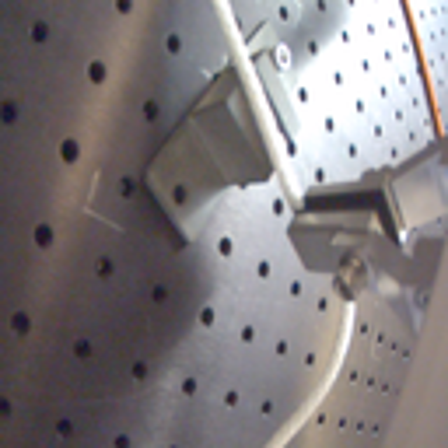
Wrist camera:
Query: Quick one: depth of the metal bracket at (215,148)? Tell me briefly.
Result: About 14.9 centimeters.
